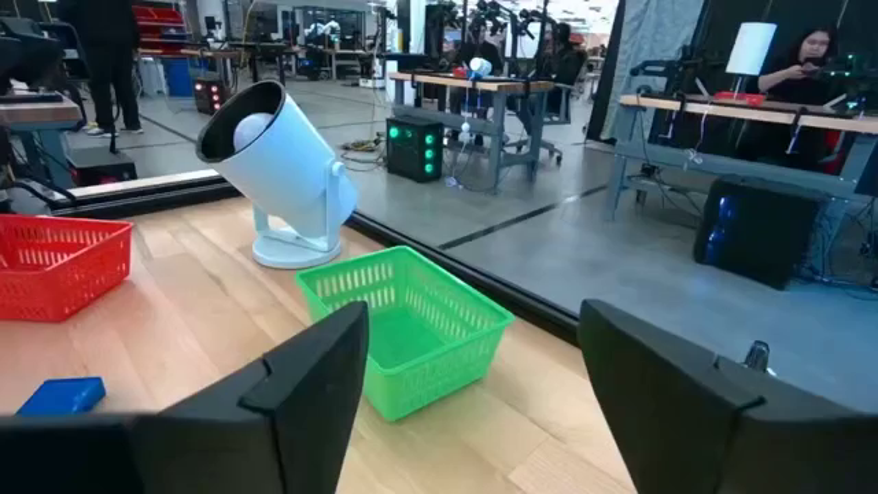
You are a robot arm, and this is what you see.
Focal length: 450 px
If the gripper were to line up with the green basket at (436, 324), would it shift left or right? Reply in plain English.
The lateral correction needed for the green basket is to the left.
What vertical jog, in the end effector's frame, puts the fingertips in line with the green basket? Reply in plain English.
Seen from the wrist camera, the green basket sits off the gripper axis vertically, at 14.8 centimetres down.
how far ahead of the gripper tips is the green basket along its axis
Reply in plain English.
Looking down the gripper's axis, the fingertips are behind the green basket by 24.5 centimetres.
